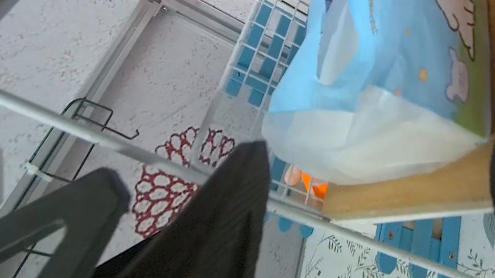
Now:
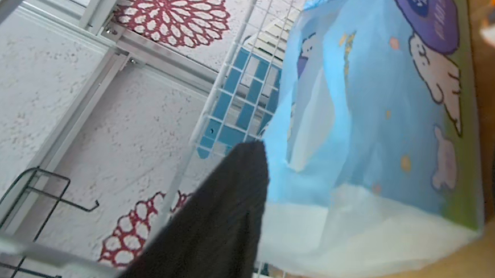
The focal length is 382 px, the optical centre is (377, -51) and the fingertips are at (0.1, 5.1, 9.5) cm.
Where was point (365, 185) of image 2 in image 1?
[388, 89]
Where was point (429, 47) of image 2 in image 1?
out of view
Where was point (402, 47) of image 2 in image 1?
out of view
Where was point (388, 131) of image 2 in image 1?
[409, 46]
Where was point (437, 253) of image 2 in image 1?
[448, 157]
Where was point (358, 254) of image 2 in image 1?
[378, 155]
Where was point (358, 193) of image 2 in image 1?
[382, 94]
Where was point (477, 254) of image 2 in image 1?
[482, 159]
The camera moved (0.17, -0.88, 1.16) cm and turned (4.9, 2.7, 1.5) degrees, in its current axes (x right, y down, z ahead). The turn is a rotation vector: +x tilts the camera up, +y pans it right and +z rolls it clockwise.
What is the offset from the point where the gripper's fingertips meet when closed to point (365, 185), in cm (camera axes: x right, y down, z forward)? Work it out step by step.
Match in image 1: (388, 89)
Lens distortion: small
With the camera's turn undone = (388, 89) rotated by (-4.9, -2.7, -1.5) degrees = (374, 127)
Parallax in y = 127 - 185 = -58 px
Pixels from centre = 127 - (-51) = 178 px
Depth = (focal length * move down - pixels from centre * move ahead) / parallax = (382 * (-0.88) - 178 * 1.16) / (-58) = (-336.16 - 206.48) / (-58) = -542.64 / (-58) = 9.4 cm
Right of the camera: about -0.3 cm
Down from the camera: about 5.4 cm
Offset = (right, down, depth) - fingertips = (-0.3, 5.4, 9.4) - (0.1, 5.1, 9.5) = (-0.4, 0.3, -0.1) cm
Between the fingers? yes
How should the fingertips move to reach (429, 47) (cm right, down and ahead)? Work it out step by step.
Match in image 1: out of view, so can't triangulate
Estimated depth: about 13.8 cm
Right of the camera: about 1.9 cm
Down from the camera: about 3.3 cm
Offset = (right, down, depth) - fingertips = (1.9, 3.3, 13.8) - (0.1, 5.1, 9.5) = (1.8, -1.8, 4.3) cm
Between the fingers? no
